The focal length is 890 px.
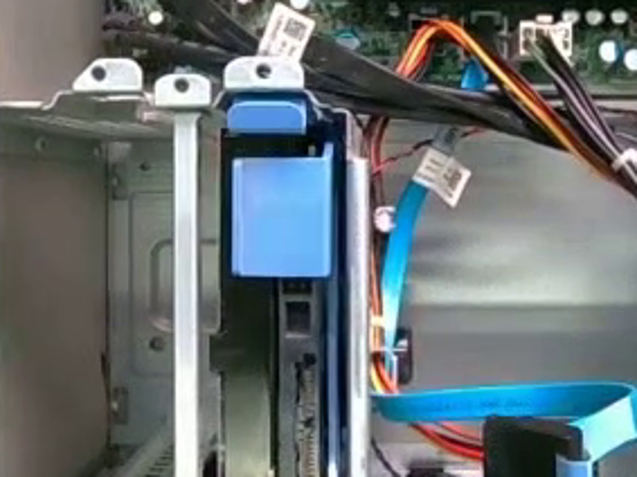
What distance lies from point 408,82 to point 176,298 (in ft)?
0.344

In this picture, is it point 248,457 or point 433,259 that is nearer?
point 248,457

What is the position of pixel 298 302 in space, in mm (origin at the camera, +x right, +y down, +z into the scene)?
(-4, 14, 203)

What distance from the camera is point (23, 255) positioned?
0.881 ft

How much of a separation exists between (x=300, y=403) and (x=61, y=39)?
15.0 cm

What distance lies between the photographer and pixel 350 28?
331 millimetres

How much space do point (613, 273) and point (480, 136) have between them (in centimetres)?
7.6

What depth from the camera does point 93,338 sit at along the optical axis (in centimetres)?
33.3

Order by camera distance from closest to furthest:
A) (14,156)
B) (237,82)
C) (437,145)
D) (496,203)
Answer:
(237,82)
(14,156)
(437,145)
(496,203)

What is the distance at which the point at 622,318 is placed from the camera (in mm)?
348

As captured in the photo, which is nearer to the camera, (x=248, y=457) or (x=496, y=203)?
(x=248, y=457)

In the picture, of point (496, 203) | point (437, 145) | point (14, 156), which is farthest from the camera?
point (496, 203)

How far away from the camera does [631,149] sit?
27.4 centimetres

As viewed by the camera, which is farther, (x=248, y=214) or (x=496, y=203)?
(x=496, y=203)

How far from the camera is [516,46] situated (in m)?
0.311

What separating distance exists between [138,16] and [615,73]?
181mm

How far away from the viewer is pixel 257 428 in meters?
0.204

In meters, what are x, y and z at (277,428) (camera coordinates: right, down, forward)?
(-0.009, 0.043, 0.204)

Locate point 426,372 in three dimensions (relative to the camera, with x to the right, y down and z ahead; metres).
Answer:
(0.043, 0.053, 0.355)

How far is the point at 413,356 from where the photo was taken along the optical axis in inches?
13.73

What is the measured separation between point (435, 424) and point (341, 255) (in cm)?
7.4

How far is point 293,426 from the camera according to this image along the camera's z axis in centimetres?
20.4

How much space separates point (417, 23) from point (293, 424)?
6.29 inches
